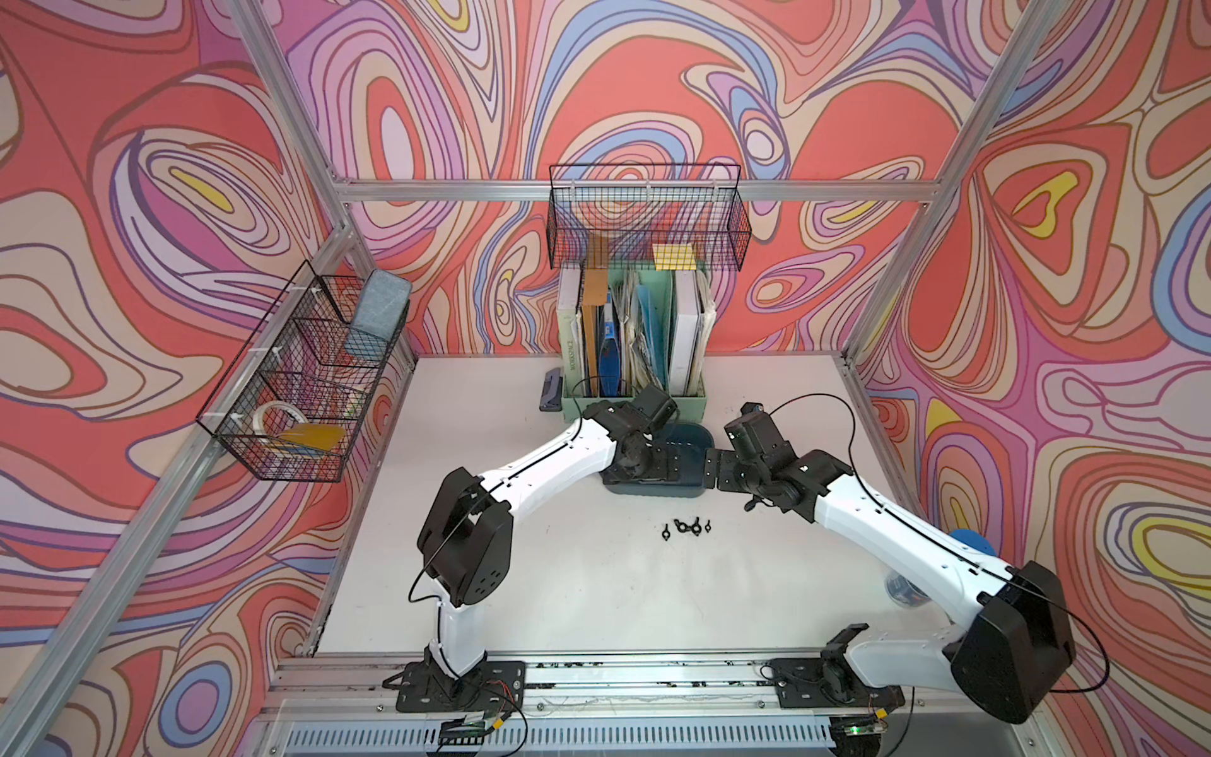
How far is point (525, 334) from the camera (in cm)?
121.4
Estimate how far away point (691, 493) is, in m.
0.97
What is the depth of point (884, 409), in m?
1.13
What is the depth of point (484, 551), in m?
0.47
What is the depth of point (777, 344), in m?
1.25
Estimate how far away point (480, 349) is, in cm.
125.0
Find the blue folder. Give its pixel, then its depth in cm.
(610, 355), 97.8 cm
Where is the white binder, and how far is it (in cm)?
(685, 311), 93.8 cm
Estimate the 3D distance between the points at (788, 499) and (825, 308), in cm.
76.2
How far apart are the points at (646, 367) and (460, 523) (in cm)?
60.0
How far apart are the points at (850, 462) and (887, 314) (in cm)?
71.8
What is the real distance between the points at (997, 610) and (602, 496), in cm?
67.2
